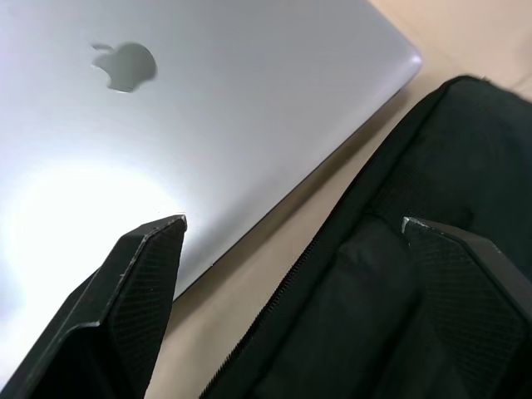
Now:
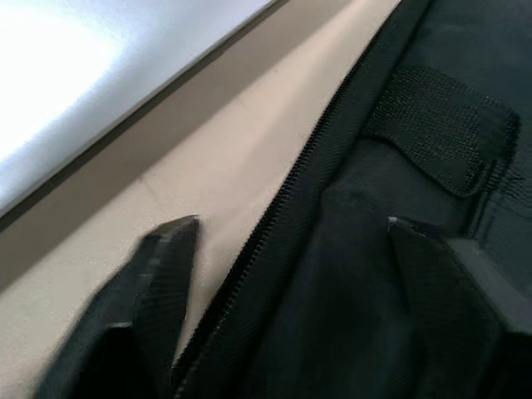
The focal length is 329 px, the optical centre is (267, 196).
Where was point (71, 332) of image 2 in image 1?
on the gripper
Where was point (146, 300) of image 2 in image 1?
on the gripper
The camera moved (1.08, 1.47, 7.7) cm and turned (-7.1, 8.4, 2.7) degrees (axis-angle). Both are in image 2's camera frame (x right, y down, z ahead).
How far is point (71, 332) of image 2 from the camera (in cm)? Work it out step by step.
In image 1: it moves with the camera, so can't triangulate
Depth ≈ 6.1 cm
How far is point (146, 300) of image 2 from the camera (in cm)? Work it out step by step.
In image 1: it moves with the camera, so can't triangulate
Depth ≈ 6.5 cm
